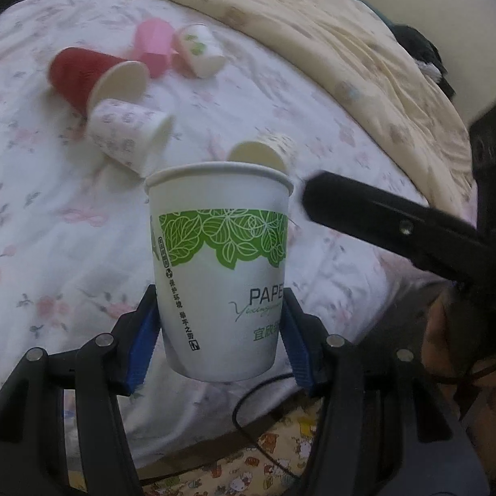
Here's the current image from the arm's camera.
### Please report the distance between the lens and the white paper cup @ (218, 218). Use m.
Maybe 0.09 metres.

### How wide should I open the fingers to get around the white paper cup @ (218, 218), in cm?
I'd say 5 centimetres.

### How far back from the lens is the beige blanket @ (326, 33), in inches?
Depth: 19 inches.

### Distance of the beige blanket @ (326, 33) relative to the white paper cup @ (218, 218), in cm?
Best guess: 72 centimetres.

